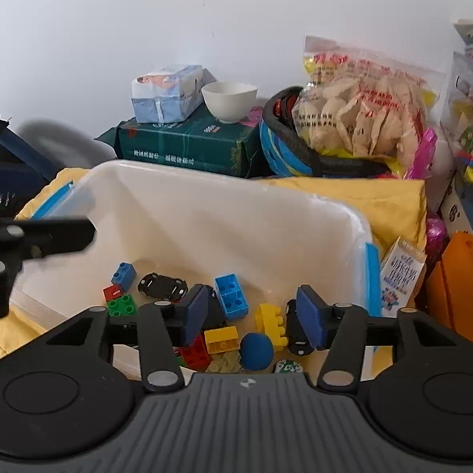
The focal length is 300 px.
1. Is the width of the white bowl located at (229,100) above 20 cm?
No
